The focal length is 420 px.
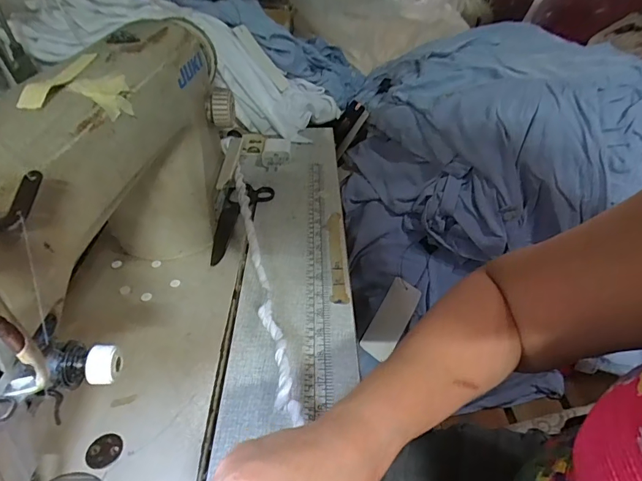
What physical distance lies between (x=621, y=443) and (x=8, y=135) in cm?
35.4

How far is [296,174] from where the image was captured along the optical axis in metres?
0.628

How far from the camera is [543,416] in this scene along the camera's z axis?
1.997 ft

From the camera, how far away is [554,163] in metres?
0.534

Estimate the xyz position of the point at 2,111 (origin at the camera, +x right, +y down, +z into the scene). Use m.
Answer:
(-0.173, -0.070, 0.229)

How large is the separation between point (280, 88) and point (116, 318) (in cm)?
47.0

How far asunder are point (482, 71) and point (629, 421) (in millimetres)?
559

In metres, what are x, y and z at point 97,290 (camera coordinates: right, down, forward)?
(-0.228, 0.051, 0.431)

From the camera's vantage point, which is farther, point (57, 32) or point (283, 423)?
point (57, 32)

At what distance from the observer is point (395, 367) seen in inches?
10.99

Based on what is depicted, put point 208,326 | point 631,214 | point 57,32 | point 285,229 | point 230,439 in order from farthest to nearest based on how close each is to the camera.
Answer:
1. point 57,32
2. point 285,229
3. point 208,326
4. point 230,439
5. point 631,214

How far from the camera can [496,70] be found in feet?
2.119

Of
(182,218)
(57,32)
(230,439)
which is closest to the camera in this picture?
(230,439)

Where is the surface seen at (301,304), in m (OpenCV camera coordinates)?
(-0.020, 0.063, 0.416)

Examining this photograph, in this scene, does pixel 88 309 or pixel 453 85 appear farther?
pixel 453 85

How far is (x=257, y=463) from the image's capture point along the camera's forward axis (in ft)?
0.678

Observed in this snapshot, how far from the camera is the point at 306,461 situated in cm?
21.0

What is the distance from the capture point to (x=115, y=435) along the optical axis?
0.311 meters

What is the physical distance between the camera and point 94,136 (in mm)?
250

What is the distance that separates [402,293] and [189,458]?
1.237 feet

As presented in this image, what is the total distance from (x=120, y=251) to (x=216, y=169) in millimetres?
144

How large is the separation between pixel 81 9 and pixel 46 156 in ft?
1.842

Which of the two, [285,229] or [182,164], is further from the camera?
[285,229]
